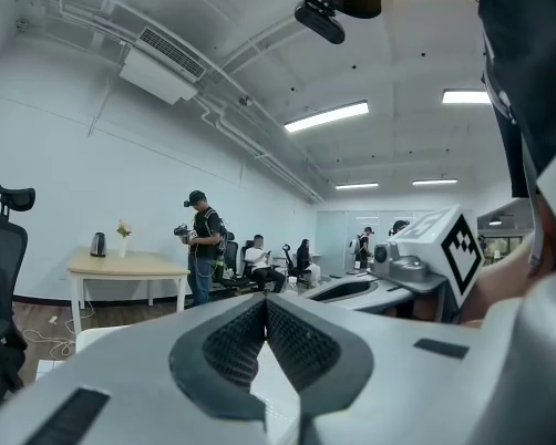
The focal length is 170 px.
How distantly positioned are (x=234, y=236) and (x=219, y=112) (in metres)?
2.191

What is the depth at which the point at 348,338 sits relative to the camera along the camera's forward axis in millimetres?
58

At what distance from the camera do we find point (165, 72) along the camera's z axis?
49.77 inches

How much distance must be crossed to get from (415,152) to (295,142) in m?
3.734

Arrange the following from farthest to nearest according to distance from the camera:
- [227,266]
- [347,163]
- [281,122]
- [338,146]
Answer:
[347,163] > [338,146] > [281,122] > [227,266]

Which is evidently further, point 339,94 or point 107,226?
point 339,94

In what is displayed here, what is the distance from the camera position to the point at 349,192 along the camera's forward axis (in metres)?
5.815

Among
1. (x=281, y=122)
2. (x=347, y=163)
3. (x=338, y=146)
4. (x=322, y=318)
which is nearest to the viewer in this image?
(x=322, y=318)

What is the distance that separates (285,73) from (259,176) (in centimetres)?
226.0

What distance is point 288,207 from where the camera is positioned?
196.76 inches

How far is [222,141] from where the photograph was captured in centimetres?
291.2

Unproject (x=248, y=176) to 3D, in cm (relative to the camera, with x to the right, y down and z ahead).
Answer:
(-64.5, -101.9, 356.6)

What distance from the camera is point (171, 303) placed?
2.235m

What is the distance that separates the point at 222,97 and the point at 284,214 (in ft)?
10.958

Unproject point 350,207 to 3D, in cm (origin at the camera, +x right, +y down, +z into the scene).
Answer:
(256.6, -50.2, 569.1)

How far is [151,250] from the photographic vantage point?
1965 mm

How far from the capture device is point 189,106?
88.47 inches

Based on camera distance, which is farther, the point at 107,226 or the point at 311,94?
the point at 311,94

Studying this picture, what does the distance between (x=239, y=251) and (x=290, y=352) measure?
342.9 centimetres

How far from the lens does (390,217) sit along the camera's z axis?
4.956 m

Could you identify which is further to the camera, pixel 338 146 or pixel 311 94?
pixel 338 146

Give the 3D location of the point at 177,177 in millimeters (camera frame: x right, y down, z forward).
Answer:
(-1533, -676, 2242)

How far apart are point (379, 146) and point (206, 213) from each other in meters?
4.547
